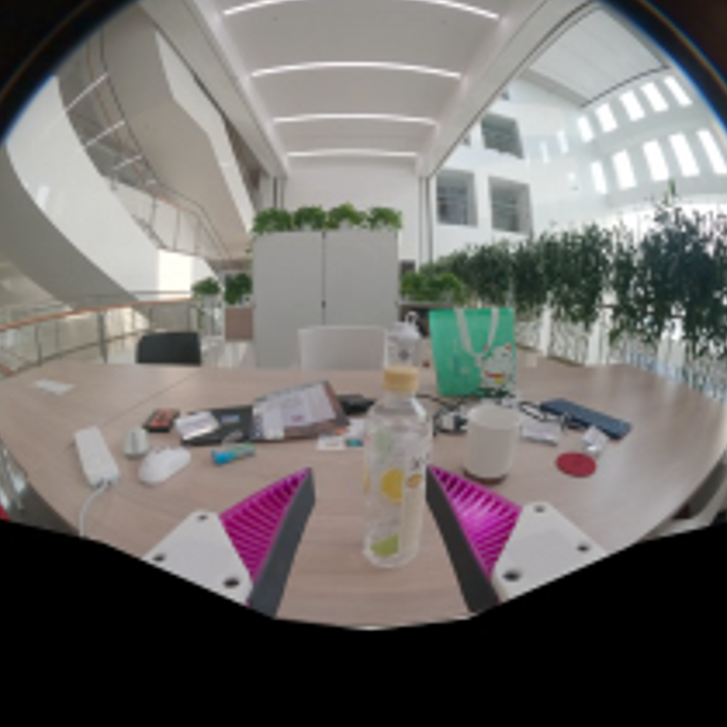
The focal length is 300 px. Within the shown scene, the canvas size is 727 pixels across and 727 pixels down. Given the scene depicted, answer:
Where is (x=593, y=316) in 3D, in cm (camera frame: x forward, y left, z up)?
(243.8, -238.4, 46.8)

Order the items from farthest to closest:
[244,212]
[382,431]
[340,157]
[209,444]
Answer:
[340,157], [244,212], [209,444], [382,431]

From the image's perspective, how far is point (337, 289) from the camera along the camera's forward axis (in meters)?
3.165

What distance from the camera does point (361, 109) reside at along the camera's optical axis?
17.859 feet

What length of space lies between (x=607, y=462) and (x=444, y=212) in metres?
9.768

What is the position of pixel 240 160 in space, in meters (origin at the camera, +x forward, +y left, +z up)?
(6.637, 3.547, 5.710)

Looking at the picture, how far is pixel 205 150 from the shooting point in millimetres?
4205

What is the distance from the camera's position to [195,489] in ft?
1.315

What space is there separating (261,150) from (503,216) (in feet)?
25.581

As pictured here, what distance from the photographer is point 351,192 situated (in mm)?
8625

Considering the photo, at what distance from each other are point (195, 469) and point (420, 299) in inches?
120.70

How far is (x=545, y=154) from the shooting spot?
613.4cm

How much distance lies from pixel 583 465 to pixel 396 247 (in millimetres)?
3038

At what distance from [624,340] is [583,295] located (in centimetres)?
68.6

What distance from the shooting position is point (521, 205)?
8225mm

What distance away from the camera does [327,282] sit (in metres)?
3.152

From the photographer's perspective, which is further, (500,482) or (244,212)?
(244,212)

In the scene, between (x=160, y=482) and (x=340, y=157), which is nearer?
(x=160, y=482)

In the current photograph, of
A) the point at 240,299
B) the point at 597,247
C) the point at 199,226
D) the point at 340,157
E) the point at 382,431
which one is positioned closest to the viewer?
the point at 382,431

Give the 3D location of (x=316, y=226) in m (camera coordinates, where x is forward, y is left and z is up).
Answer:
(3.121, 0.529, 1.522)

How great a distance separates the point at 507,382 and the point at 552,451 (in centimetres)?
32.7

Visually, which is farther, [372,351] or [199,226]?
[199,226]

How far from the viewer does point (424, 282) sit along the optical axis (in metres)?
3.219
